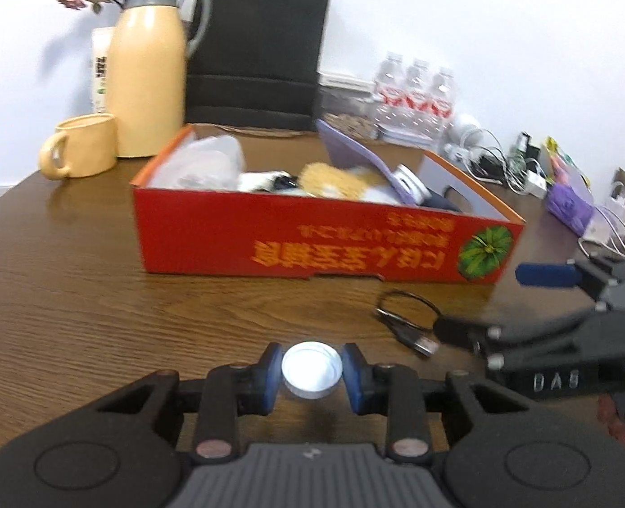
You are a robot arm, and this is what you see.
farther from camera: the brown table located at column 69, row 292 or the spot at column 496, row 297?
spot at column 496, row 297

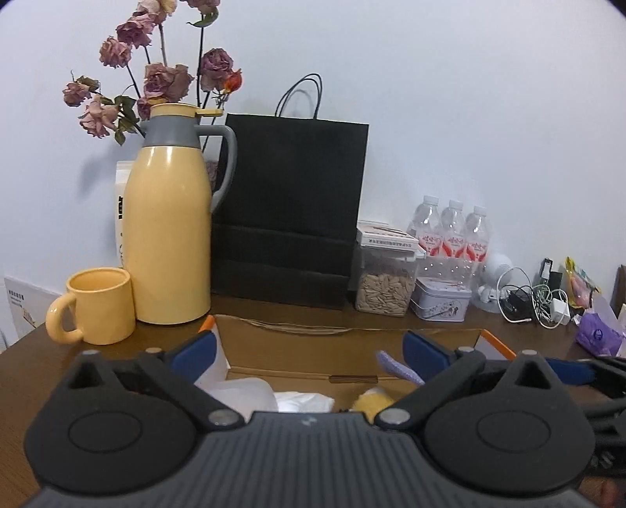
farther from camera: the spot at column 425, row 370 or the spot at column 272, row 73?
spot at column 272, row 73

